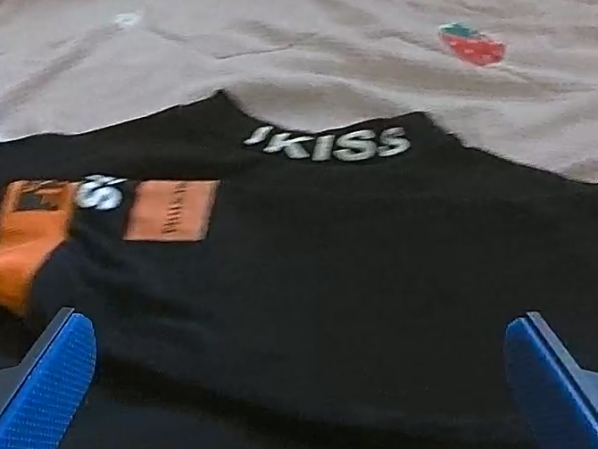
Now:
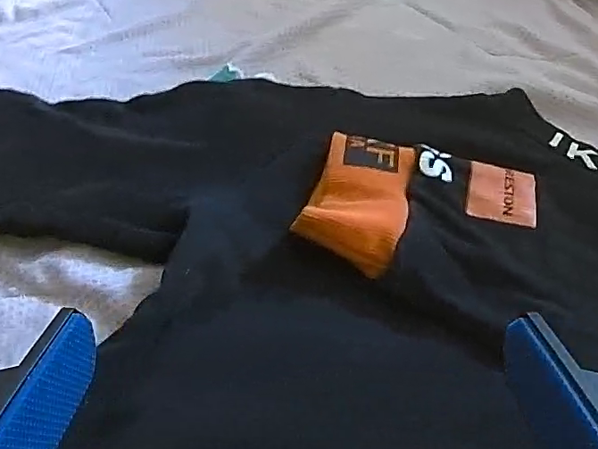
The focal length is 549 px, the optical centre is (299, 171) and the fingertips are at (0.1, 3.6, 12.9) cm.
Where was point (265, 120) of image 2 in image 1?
out of view
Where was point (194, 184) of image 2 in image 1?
out of view
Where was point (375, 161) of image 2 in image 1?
[40, 202]
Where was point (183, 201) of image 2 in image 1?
out of view
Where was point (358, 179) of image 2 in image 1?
[18, 224]
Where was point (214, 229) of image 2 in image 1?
out of view
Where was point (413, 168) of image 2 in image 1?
[72, 202]
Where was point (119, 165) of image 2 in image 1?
out of view
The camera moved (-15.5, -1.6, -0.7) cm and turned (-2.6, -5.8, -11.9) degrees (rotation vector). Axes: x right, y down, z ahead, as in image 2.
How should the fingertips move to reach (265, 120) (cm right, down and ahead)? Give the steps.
Match in image 1: out of view, so can't triangulate
Depth by eye ≈ 33.4 cm
Right of the camera = (x - centre x) × depth / focal length = (265 - 299) × 33.4 / 549 = -2.1 cm
Down from the camera = (y - centre y) × depth / focal length = (120 - 171) × 33.4 / 549 = -3.1 cm
Offset = (right, down, depth) - fingertips = (-2.1, -3.1, 33.4) - (0.1, 3.6, 12.9) = (-2.2, -6.7, 20.5) cm
Would the fingertips close on that exact spot? no
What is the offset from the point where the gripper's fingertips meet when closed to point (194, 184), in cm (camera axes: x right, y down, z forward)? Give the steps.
Match in image 1: out of view, so can't triangulate
Depth by eye ≈ 29.0 cm
Right of the camera = (x - centre x) × depth / focal length = (194 - 299) × 29.0 / 549 = -5.5 cm
Down from the camera = (y - centre y) × depth / focal length = (184 - 171) × 29.0 / 549 = 0.7 cm
Offset = (right, down, depth) - fingertips = (-5.5, 0.7, 29.0) - (0.1, 3.6, 12.9) = (-5.6, -2.9, 16.1) cm
Would the fingertips close on that exact spot? no
